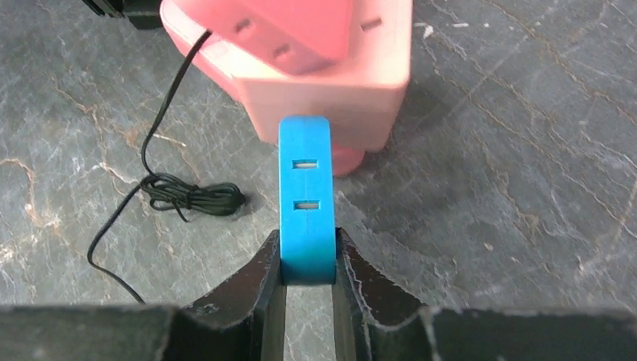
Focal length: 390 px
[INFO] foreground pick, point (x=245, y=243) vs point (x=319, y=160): point (x=319, y=160)
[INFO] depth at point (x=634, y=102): 18 centimeters
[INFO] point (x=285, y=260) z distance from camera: 11 centimeters
